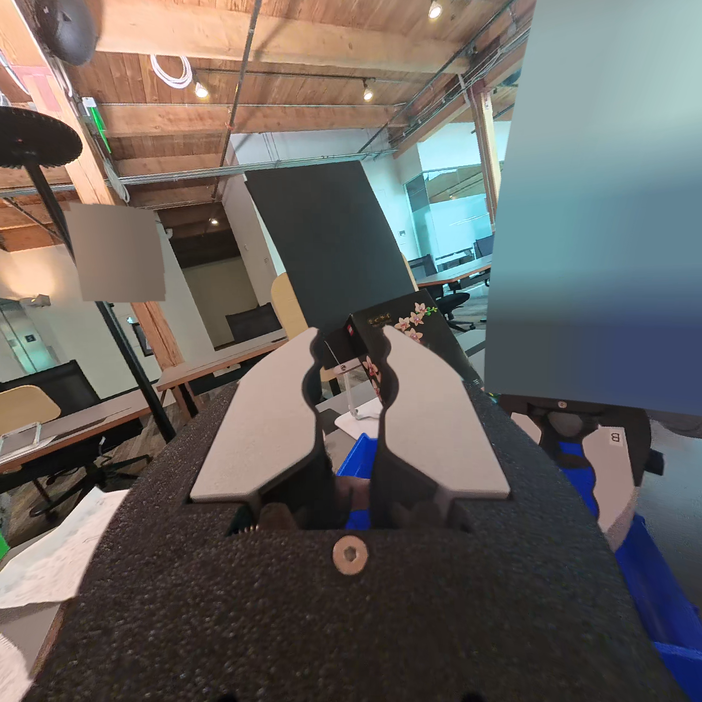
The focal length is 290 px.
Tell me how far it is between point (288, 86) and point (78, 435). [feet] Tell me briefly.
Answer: Straight line: 14.5 ft.
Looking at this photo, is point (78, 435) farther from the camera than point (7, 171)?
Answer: no
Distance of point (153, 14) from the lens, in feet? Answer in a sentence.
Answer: I'd estimate 7.6 ft.
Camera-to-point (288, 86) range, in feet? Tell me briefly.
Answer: Around 12.2 ft.
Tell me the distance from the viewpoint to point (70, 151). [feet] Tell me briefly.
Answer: Somewhere near 4.3 ft.
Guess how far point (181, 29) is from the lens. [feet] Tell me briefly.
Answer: Somewhere near 7.9 ft.
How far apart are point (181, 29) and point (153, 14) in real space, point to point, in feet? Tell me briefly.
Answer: Looks like 0.6 ft.
